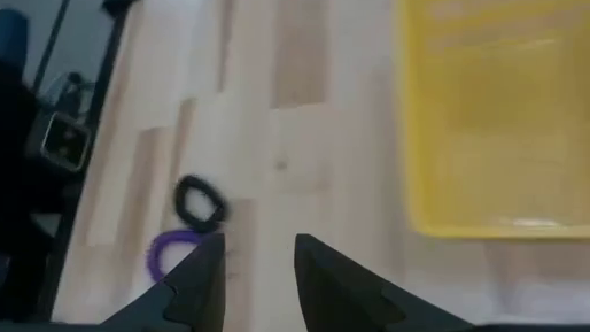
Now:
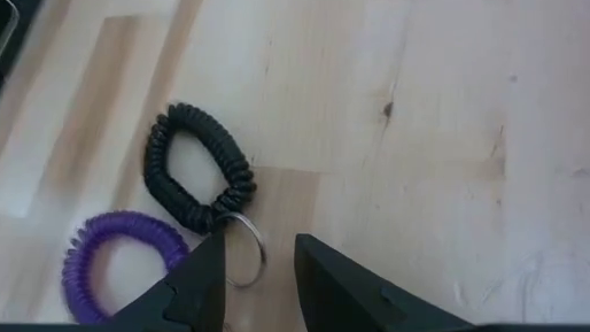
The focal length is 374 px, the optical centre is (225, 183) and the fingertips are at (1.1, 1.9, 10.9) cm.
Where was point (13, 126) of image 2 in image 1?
[96, 198]
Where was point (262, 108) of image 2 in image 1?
[226, 171]
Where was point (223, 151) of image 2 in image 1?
[211, 194]
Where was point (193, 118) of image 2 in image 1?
[194, 181]
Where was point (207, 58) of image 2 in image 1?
[197, 148]
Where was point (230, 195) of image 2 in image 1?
[216, 214]
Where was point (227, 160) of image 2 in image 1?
[214, 198]
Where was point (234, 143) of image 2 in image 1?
[215, 189]
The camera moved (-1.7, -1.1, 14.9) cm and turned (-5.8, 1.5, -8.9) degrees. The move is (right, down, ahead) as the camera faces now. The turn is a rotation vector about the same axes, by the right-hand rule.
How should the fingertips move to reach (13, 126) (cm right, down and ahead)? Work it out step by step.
Same point in image 1: (96, 198)
Lens distortion: small
With the camera's turn undone = (96, 198) rotated by (5.8, -1.5, 8.9) degrees = (87, 139)
Parallax in x = 87 − 13 = 74 px
Pixels from centre = 87 − 225 = -138 px
Depth = (focal length × move right − pixels from centre × move ahead) ÷ parallax = (374 × (-1.7) − (-138) × 14.9) ÷ 74 = (-635.8 − (-2056.2)) ÷ 74 = 1420.4 ÷ 74 = 19.2 cm
Right of the camera = (x − centre x) × depth ÷ focal length = (13 − 225) × 19.2 ÷ 374 = -10.9 cm
Down from the camera = (y − centre y) × depth ÷ focal length = (126 − 183) × 19.2 ÷ 374 = -2.9 cm
From the fingertips = (right, down, depth) − fingertips = (-10.9, -2.9, 19.2) − (1.1, 1.9, 10.9) = (-12.0, -4.8, 8.3) cm
If I closed now, would that point be between the fingertips? no
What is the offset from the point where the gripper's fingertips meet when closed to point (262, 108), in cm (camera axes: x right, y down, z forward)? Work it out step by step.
Same point in image 1: (226, 171)
Lens distortion: small
With the camera's turn undone = (226, 171) rotated by (5.8, -1.5, 8.9) degrees = (221, 133)
Parallax in x = 221 − 262 = -41 px
Pixels from centre = 221 − 225 = -4 px
Depth = (focal length × move right − pixels from centre × move ahead) ÷ parallax = (374 × (-1.7) − (-4) × 14.9) ÷ (-41) = (-635.8 − (-59.6)) ÷ (-41) = -576.2 ÷ (-41) = 14.1 cm
Right of the camera = (x − centre x) × depth ÷ focal length = (262 − 225) × 14.1 ÷ 374 = 1.4 cm
Down from the camera = (y − centre y) × depth ÷ focal length = (108 − 183) × 14.1 ÷ 374 = -2.8 cm
From the fingertips = (right, down, depth) − fingertips = (1.4, -2.8, 14.1) − (1.1, 1.9, 10.9) = (0.3, -4.7, 3.2) cm
If I closed now, would that point be between the fingertips? no
